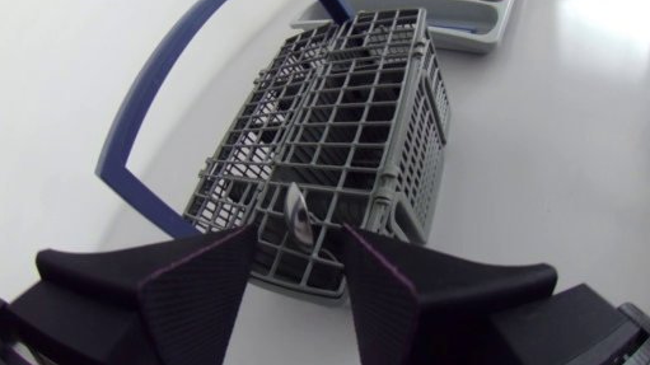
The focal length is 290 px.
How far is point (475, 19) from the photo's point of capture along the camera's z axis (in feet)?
1.00

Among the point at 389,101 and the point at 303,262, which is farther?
the point at 389,101

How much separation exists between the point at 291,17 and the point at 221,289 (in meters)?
0.71

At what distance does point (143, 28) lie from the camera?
1.583 feet

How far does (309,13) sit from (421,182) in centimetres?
42.3

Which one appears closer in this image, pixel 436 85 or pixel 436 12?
pixel 436 85

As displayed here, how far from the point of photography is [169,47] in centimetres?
11.2

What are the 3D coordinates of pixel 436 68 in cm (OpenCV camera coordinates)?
(9.6, -9.5, 21.7)

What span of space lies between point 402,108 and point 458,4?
10.99 inches

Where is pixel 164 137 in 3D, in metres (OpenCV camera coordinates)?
(-0.384, -0.100, 0.609)

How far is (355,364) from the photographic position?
19.8 cm

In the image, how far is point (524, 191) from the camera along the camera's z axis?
19.9 centimetres

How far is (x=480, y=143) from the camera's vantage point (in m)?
0.24

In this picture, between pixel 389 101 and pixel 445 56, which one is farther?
pixel 445 56

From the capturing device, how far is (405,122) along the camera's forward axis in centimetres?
15.3

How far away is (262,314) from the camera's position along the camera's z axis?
0.26 metres

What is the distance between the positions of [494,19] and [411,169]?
279mm
